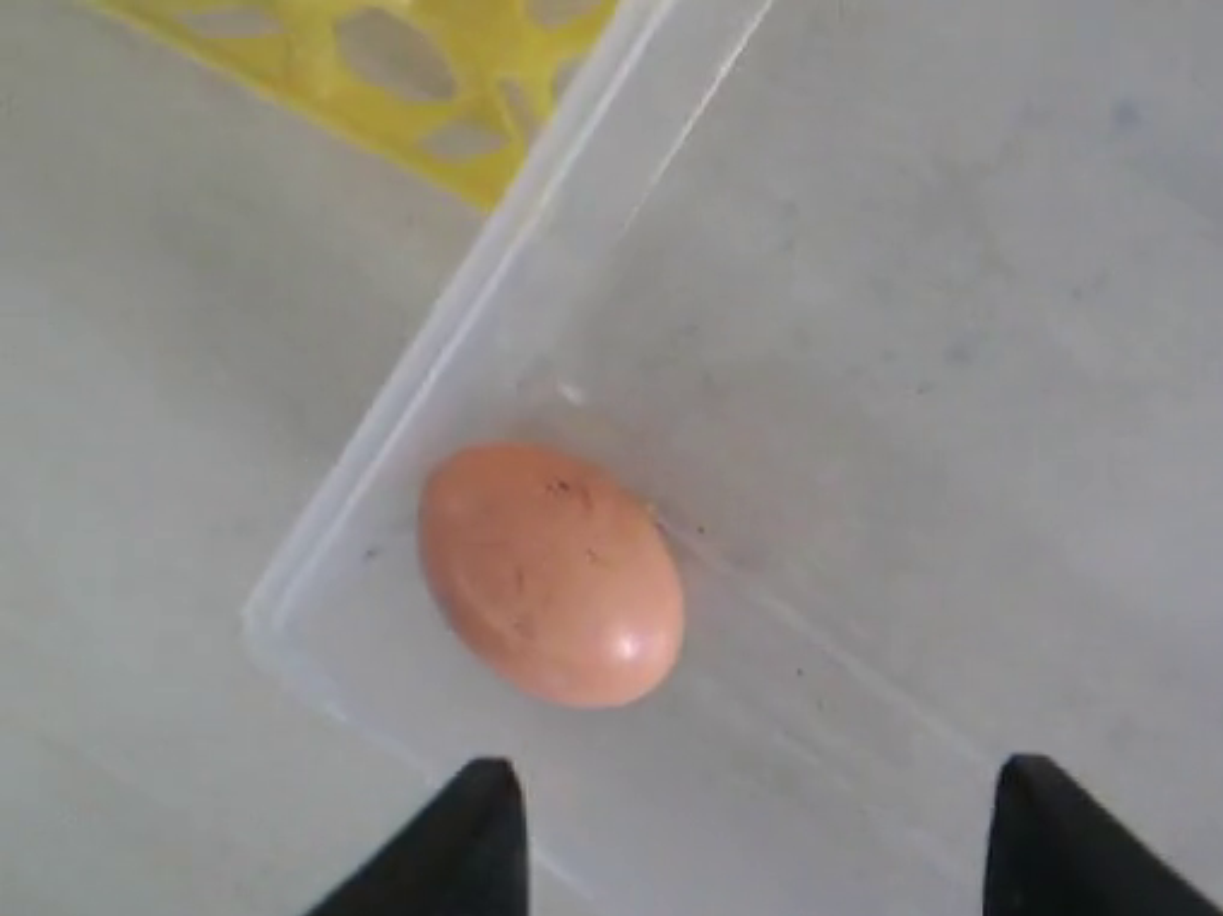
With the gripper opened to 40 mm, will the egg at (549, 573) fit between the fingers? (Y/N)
N.
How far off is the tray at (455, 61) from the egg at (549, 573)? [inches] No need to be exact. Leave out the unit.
4
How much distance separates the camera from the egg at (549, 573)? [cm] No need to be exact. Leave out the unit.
21
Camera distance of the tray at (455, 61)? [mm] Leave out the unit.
238
